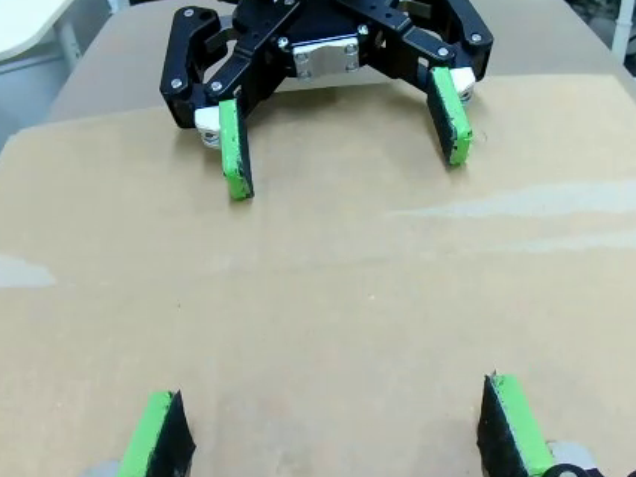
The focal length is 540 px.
- farther of the spot at x=105, y=106 and the spot at x=213, y=157: the spot at x=105, y=106
- the spot at x=173, y=82 distance from viewpoint: 22.2cm
- estimated 3D distance, the spot at x=246, y=103 to the spot at x=334, y=279: 9.6cm
- farther object (the spot at x=334, y=279 | the spot at x=246, y=103): the spot at x=246, y=103
- the spot at x=9, y=166 or the spot at x=173, y=219 farther away: the spot at x=9, y=166
- direct distance the spot at x=213, y=157–the spot at x=9, y=166: 11.6cm
- 3D dist the spot at x=173, y=219 to the spot at x=105, y=106: 33.1cm
